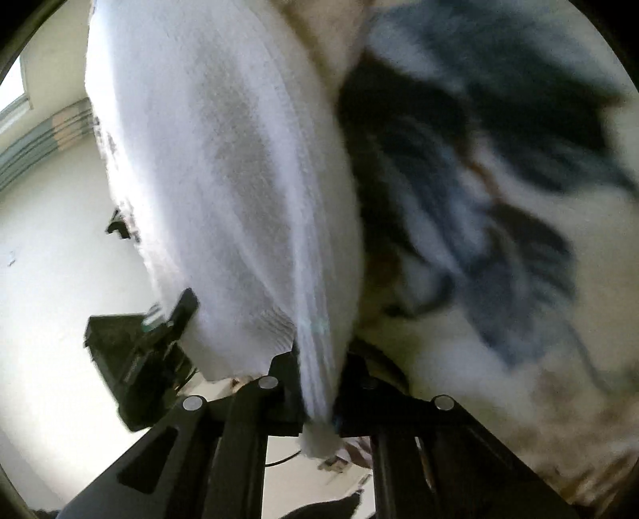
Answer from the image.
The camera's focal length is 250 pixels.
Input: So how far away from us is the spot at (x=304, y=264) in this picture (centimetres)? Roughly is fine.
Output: Estimated at 7 centimetres.
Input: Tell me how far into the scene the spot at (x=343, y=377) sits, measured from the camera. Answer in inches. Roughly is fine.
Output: Depth: 3 inches.
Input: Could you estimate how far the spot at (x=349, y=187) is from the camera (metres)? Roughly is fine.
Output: I'd say 0.07 metres.
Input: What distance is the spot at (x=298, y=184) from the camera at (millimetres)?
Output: Looks like 62 millimetres.
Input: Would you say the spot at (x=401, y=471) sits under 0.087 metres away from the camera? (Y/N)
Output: Y
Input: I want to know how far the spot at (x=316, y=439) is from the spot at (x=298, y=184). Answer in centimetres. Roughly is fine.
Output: It comes to 8 centimetres.
